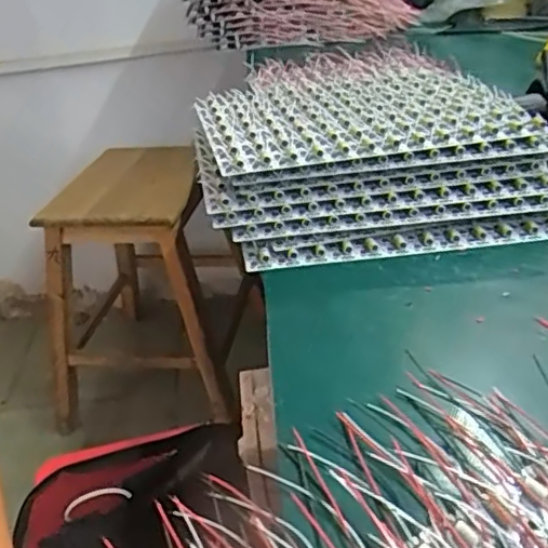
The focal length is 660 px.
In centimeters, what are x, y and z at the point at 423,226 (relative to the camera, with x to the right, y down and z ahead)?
(12.2, -3.9, 54.0)

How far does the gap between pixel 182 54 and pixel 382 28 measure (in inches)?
15.97

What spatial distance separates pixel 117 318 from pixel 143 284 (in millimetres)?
115

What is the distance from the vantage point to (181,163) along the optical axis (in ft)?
4.283

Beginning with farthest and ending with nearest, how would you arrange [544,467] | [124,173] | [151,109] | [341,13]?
1. [151,109]
2. [124,173]
3. [341,13]
4. [544,467]

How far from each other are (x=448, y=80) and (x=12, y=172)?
48.98 inches

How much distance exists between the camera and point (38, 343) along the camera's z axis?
1783 mm

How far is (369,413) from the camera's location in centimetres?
37.1

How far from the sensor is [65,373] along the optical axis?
133.6cm

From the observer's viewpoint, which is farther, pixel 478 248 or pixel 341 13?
pixel 341 13

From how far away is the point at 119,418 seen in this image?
57.51 inches

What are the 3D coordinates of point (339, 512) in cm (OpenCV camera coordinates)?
(3.1, 11.3, 31.7)

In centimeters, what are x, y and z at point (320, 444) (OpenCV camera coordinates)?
(2.5, 9.1, 35.8)

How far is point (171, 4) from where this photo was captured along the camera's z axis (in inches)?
49.69

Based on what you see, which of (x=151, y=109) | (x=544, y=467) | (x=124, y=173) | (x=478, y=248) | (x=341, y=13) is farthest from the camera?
(x=151, y=109)

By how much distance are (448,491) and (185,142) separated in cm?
120.1

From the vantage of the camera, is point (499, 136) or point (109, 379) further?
point (109, 379)

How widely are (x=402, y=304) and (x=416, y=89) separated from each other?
30.6 cm

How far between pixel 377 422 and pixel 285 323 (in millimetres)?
134

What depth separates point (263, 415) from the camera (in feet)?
1.478

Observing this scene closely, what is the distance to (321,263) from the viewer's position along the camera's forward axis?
0.531 meters

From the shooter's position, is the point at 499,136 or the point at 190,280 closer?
the point at 499,136

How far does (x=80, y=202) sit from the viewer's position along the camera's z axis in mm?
1176
